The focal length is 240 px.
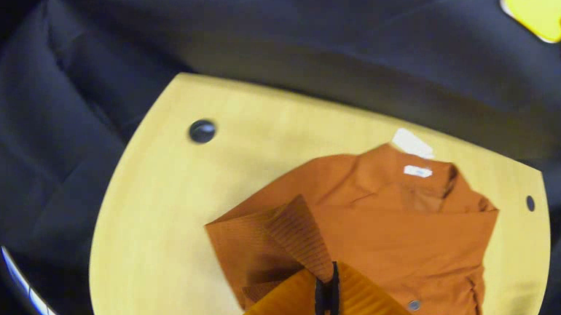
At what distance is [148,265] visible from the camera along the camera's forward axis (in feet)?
0.952

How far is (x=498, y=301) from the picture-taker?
0.231 meters

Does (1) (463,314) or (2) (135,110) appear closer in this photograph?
(1) (463,314)

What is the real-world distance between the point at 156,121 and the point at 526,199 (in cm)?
91.6

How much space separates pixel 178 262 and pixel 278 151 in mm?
264

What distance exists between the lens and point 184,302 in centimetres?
26.5

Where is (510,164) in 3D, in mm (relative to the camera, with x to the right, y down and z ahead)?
(599, 7, 392)

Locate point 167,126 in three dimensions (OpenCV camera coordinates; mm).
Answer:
(-224, -69, 418)

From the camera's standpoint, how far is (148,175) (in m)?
0.367

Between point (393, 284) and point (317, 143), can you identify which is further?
point (317, 143)

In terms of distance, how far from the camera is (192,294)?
27.4 cm

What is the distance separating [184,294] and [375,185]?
1.189 feet

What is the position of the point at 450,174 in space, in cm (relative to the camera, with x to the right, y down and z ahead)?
(32.5, 3.3, 36.2)

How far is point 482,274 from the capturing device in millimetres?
265

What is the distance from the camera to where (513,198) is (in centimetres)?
34.3

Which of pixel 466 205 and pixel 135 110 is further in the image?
pixel 135 110

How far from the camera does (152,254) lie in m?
0.300

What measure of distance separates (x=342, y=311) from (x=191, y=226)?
0.981 ft

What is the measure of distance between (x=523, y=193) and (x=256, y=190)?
0.659 metres

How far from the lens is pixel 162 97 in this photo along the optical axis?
17.95 inches

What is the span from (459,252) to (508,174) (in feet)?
1.016
